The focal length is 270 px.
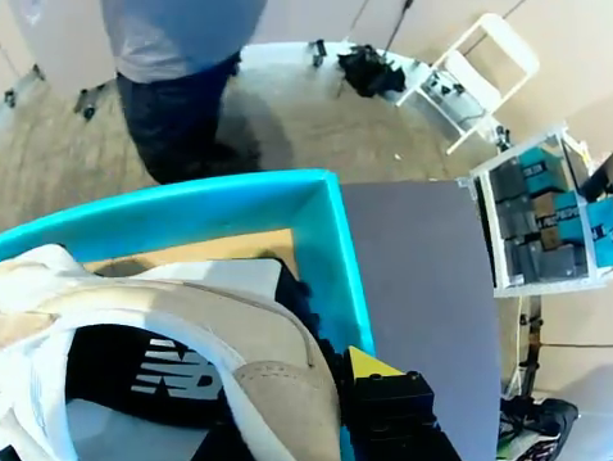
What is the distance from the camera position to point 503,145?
1.627 metres

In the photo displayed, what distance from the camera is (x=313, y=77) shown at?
1.346m

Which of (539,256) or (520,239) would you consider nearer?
(539,256)

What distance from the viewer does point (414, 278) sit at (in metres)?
0.335

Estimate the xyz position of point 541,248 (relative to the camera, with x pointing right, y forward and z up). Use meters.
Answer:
(1.189, 0.985, -0.068)

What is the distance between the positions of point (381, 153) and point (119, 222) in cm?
133.6

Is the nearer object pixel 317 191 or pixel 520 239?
pixel 317 191

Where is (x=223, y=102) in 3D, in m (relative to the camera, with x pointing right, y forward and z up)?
(-0.414, 1.184, 0.634)

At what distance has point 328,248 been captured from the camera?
18.8 centimetres

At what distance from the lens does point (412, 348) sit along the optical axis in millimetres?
311

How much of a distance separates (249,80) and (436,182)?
4.040 ft

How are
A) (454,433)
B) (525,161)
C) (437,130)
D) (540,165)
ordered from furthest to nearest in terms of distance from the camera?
(437,130) > (525,161) > (540,165) > (454,433)

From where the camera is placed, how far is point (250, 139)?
3.843 feet

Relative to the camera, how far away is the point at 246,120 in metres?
1.189

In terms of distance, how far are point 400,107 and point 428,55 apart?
53.6 cm

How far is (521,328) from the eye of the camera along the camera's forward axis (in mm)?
1327

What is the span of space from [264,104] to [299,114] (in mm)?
181
